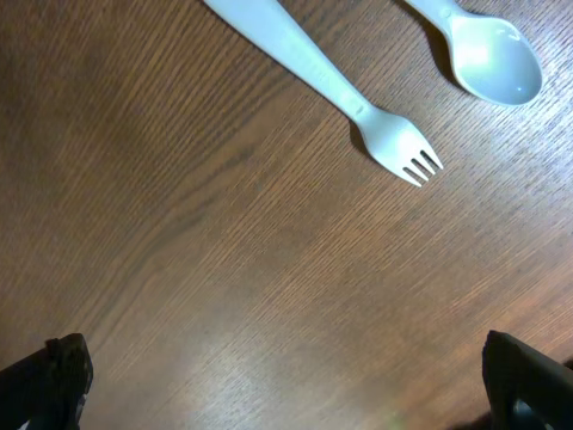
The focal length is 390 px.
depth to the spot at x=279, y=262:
9.8 inches.
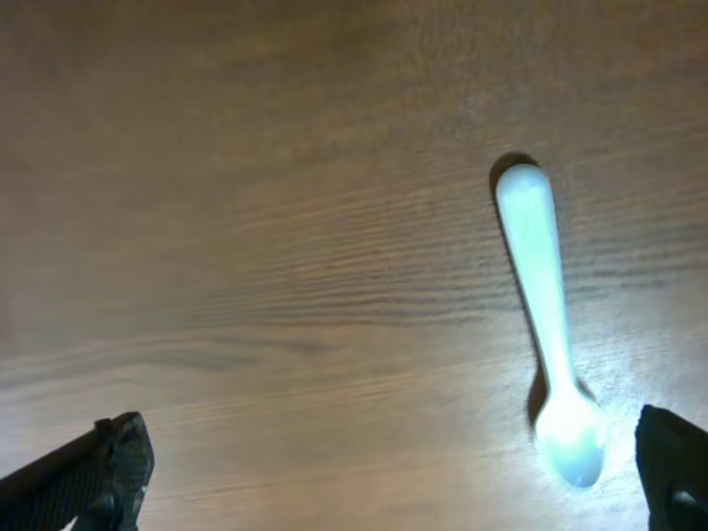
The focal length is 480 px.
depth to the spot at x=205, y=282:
9.1 inches.
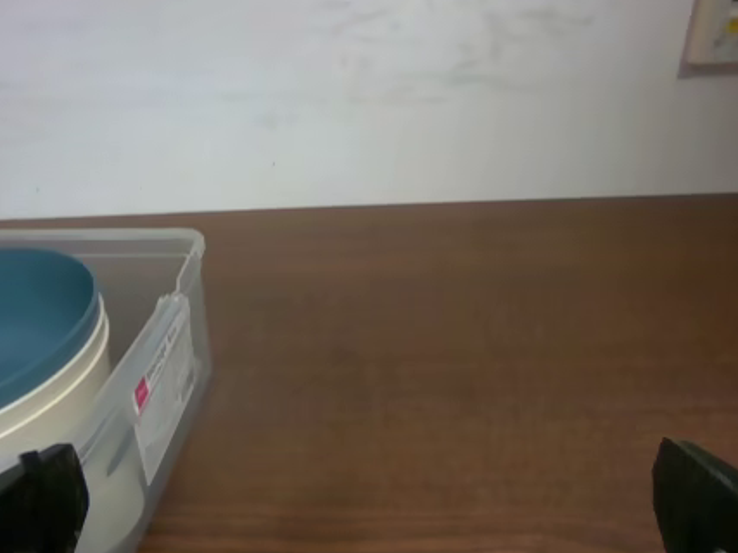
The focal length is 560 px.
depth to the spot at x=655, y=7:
21.1 inches.
